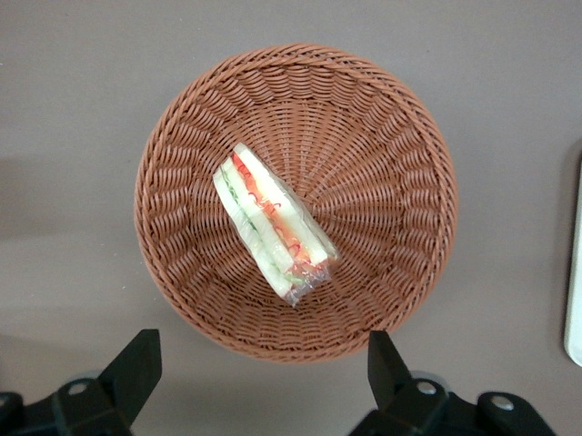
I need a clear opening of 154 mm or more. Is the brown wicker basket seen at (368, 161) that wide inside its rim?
Yes.
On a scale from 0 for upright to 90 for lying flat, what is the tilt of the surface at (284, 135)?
About 87°.
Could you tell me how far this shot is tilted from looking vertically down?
About 10°.
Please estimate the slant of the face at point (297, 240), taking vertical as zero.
About 49°.
